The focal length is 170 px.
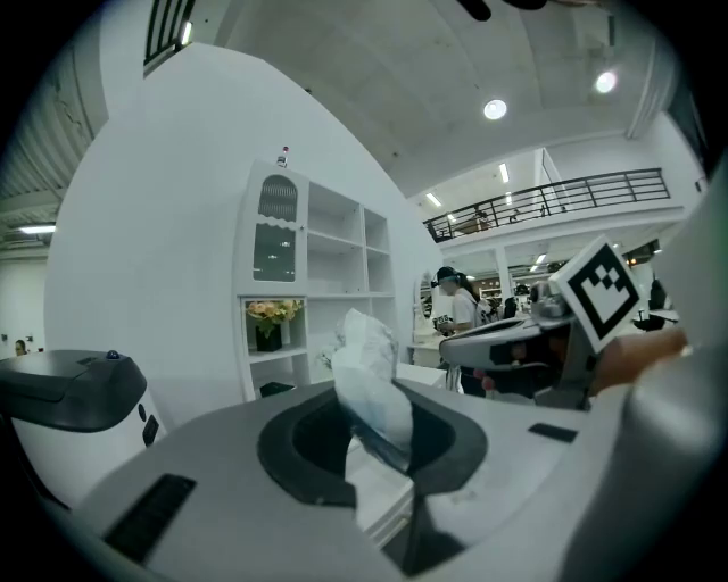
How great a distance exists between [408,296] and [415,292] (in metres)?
0.150

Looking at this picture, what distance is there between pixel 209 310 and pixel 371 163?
6.595 ft

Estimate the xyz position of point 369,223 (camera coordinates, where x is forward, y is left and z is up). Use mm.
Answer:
(1314, -23, 558)

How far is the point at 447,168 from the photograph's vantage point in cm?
394.0

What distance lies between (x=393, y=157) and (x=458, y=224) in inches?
108.98

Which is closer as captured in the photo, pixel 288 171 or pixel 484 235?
pixel 288 171

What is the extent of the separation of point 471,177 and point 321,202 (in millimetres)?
5793

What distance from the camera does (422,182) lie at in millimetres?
4417

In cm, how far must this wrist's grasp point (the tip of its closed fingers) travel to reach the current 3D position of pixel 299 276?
72.0

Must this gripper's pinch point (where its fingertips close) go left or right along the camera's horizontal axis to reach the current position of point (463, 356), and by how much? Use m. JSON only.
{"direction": "right", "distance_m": 0.090}

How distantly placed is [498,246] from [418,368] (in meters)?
3.802

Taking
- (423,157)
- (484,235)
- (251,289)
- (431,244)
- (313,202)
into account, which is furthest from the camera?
(423,157)

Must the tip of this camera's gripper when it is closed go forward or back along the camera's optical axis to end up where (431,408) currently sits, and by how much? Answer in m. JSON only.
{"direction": "back", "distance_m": 0.041}

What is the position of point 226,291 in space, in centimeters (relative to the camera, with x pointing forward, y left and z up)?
(71.8, 69.5, 0.6)

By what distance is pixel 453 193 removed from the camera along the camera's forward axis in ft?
16.762

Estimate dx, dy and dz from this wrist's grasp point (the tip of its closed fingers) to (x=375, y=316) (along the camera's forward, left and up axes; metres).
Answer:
(1.278, -0.071, -0.143)

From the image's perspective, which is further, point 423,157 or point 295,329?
point 423,157

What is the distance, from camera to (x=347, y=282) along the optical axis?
1.175 metres

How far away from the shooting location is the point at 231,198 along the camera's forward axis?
0.729 metres

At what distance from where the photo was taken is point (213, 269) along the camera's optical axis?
67.5 cm

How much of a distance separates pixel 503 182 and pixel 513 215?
2.297 meters

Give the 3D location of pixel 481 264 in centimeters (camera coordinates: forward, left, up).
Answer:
(441.0, -336.4, 83.3)

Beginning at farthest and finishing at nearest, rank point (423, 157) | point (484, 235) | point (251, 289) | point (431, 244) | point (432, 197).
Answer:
point (432, 197) > point (423, 157) > point (484, 235) > point (431, 244) > point (251, 289)

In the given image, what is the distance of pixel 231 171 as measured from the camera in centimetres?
71.2

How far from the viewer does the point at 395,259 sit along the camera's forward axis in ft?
5.566

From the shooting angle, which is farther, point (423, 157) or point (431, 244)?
point (423, 157)

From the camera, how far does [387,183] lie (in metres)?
1.816
